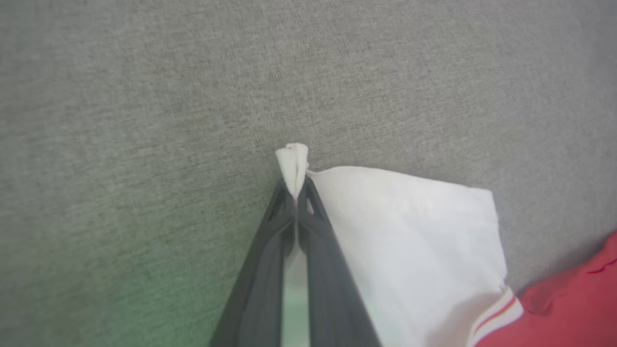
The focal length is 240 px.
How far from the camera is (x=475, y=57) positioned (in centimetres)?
14.4

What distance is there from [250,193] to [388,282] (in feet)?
0.26

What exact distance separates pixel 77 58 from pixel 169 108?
41mm

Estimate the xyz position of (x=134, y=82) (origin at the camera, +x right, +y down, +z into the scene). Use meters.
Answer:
(-0.071, -0.034, 0.096)

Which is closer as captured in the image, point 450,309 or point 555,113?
point 450,309

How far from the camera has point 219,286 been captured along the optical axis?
9.7 cm

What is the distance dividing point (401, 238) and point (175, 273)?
0.10 meters

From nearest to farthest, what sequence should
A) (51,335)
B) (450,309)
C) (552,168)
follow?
(51,335)
(450,309)
(552,168)

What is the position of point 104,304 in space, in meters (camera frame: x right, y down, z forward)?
(-0.078, 0.053, 0.087)

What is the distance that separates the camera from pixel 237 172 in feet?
0.34

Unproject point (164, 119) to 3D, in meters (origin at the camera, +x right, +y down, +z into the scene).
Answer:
(-0.059, -0.019, 0.097)

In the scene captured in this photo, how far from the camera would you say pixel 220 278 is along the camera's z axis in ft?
0.32

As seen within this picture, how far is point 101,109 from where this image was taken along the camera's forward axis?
92 mm

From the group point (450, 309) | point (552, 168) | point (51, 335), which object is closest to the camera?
point (51, 335)

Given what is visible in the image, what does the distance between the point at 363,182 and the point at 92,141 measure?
0.12 meters

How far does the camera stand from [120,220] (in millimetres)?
90

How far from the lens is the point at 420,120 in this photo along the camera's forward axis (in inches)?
5.04

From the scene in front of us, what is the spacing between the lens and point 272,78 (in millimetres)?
110

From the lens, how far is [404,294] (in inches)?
4.60

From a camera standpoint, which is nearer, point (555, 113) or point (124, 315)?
point (124, 315)

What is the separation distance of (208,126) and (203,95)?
0.56 inches

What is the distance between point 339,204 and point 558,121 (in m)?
0.18

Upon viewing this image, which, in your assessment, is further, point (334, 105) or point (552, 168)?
point (552, 168)
